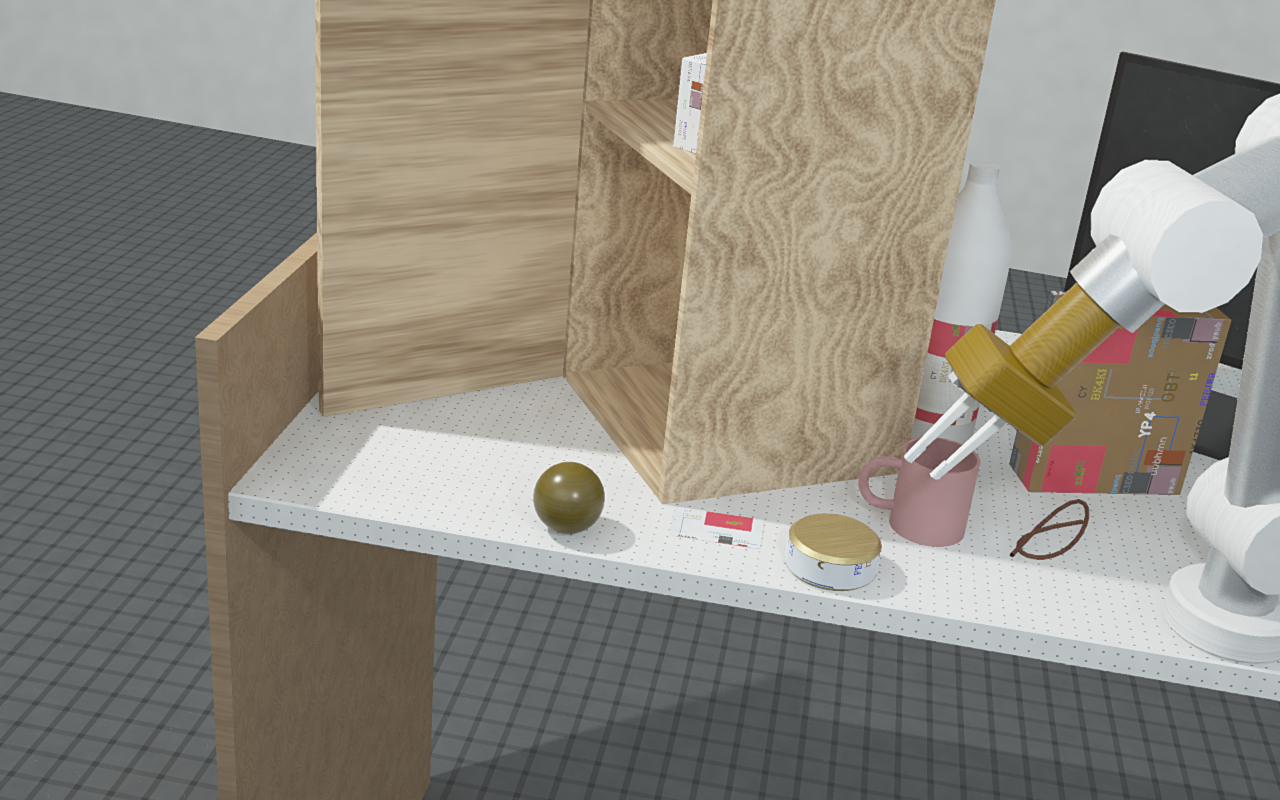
the mug at (925, 497) → the ball at (569, 497) length:
0.3 m.
depth at the can at (833, 552):
1.3 m.
distance camera to the surface at (399, 374):
1.5 m.
the ball at (569, 497) depth:
1.3 m.
distance from the surface at (399, 374) to the can at (833, 552):
0.5 m.
